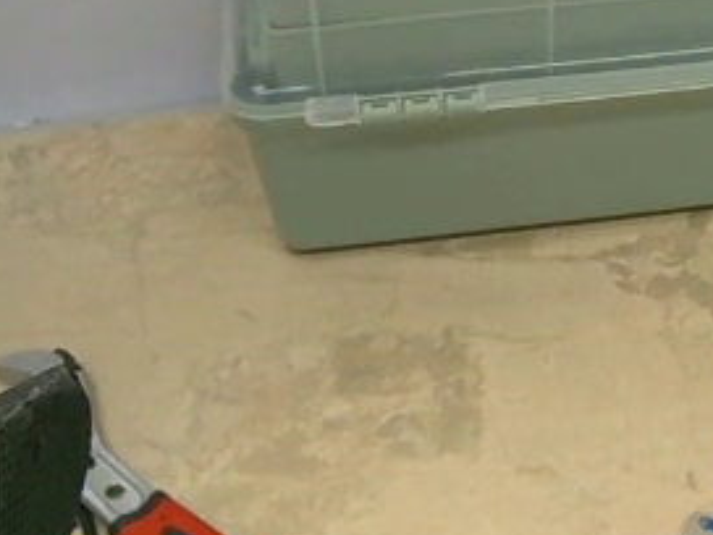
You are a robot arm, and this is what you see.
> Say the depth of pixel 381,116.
approx. 53.3 centimeters
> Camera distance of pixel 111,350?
approx. 59.1 centimeters
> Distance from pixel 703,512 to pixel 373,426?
approx. 15.6 centimeters
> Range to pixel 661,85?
approx. 53.2 centimeters
